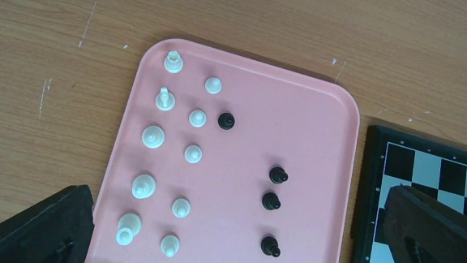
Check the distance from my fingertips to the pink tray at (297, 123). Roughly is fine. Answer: 23 centimetres
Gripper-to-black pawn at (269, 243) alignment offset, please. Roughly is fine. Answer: 3 centimetres right and 17 centimetres down
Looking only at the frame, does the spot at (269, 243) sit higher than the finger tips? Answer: no
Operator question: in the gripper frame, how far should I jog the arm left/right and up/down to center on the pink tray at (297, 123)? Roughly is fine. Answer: 6 centimetres right and 9 centimetres down
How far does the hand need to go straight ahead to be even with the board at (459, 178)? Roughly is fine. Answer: 19 centimetres
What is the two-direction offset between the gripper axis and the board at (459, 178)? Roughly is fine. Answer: 23 centimetres right and 15 centimetres down
